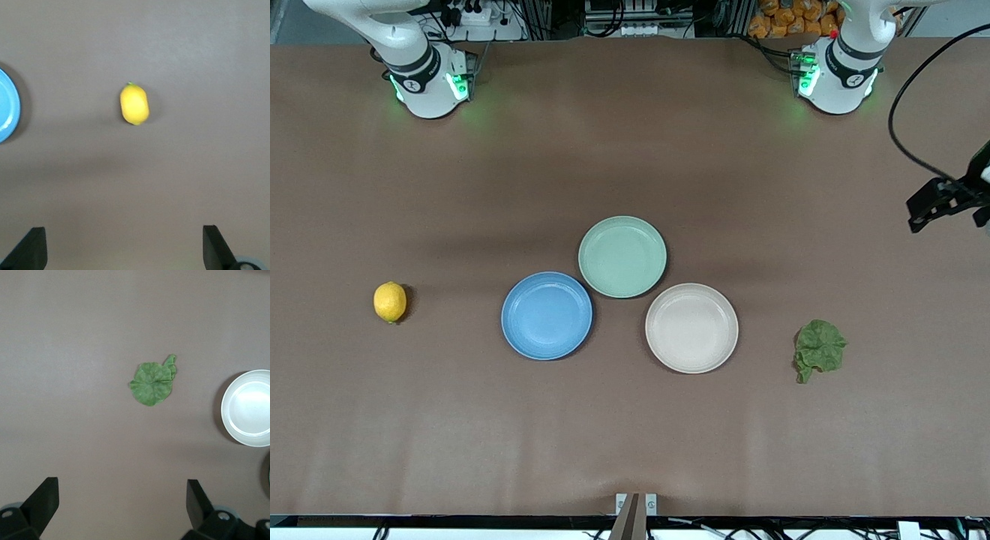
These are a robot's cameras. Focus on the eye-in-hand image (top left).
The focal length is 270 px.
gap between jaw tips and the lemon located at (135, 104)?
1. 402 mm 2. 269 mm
1

